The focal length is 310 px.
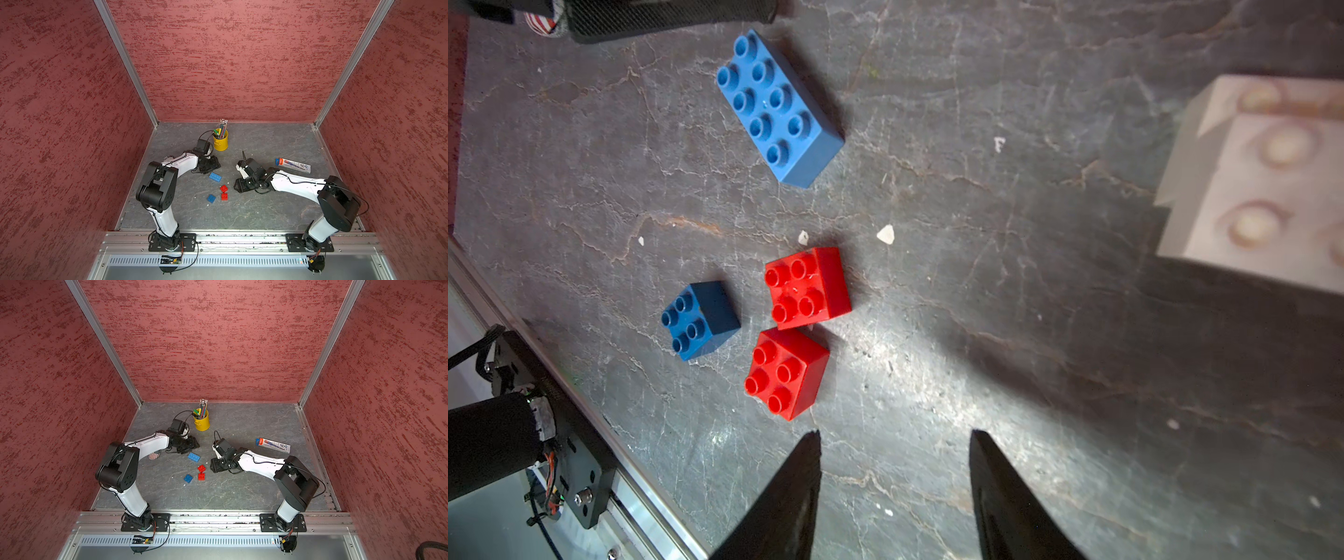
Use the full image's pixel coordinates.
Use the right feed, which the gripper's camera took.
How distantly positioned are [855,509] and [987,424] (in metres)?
0.086

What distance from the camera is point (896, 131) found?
0.143 meters

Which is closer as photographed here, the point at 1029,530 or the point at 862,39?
the point at 1029,530

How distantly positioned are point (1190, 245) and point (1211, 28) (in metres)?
0.076

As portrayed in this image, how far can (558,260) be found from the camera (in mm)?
273

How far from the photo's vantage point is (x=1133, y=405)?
114 mm

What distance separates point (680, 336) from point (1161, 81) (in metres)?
0.242

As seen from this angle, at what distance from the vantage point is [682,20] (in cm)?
13.2

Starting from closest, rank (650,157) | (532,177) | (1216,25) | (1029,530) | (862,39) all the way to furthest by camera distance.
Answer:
(1029,530)
(1216,25)
(862,39)
(650,157)
(532,177)

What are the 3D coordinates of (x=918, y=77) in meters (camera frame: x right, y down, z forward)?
(0.012, -0.080, 0.137)

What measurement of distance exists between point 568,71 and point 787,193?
9.43 inches

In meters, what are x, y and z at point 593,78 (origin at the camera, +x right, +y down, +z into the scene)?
(-0.222, -0.136, 0.234)

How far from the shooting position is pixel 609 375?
25.1 centimetres

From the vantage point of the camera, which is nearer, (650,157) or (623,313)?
(650,157)

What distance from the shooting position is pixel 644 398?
0.234m

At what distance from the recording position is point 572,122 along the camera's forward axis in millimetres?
250

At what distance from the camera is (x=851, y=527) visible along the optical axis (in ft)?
0.547
